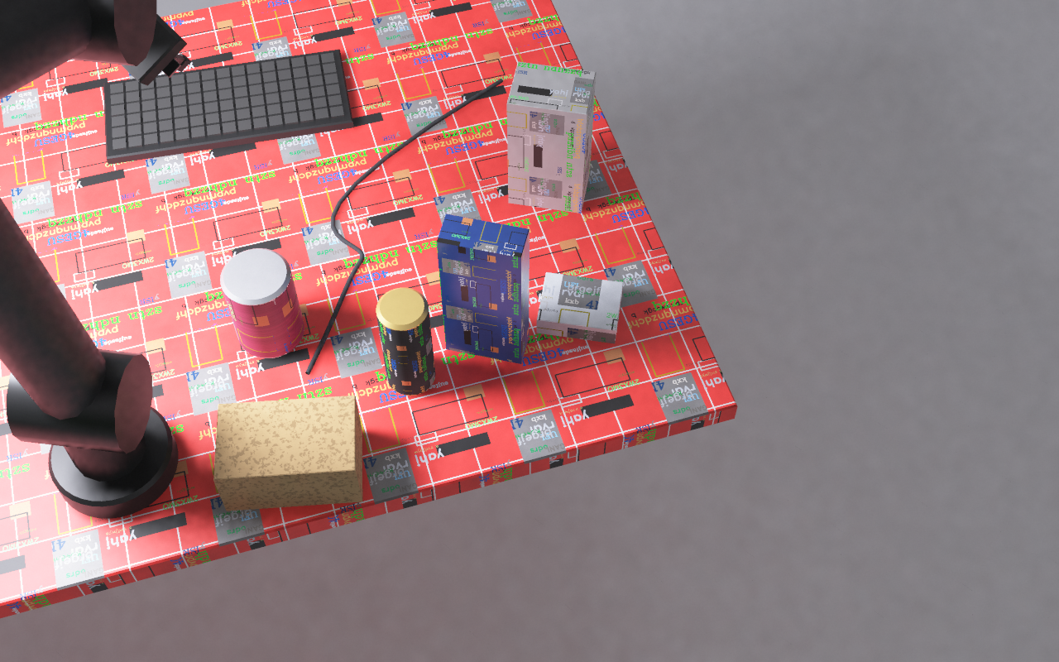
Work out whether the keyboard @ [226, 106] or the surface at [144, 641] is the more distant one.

the surface at [144, 641]

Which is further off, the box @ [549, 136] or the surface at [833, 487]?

the surface at [833, 487]

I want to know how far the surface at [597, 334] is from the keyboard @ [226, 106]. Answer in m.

approximately 0.57 m

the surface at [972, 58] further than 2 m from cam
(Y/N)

Y

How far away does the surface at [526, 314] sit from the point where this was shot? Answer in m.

approximately 1.41 m

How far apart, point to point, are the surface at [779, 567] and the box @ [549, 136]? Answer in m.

approximately 1.15 m

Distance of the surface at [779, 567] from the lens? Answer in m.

approximately 2.33 m

